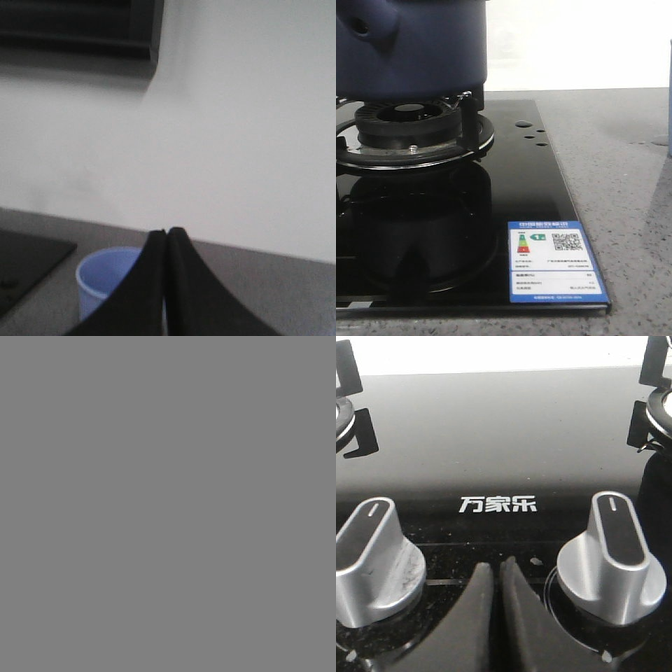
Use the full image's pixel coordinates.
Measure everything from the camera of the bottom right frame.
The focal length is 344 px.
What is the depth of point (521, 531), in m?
0.20
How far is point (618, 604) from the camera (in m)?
0.13
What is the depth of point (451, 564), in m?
0.18
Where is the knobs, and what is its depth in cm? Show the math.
Location: (371, 563)
Opposite edges: (342, 525), (392, 615)
Size in the image = sqrt((392 - 342)^2 + (615 - 525)^2) = 103 px
True size ≈ 4.3 cm
Distance from the camera = focal length * true size / size in the image = 344 * 4.3 / 103 = 14.4 cm
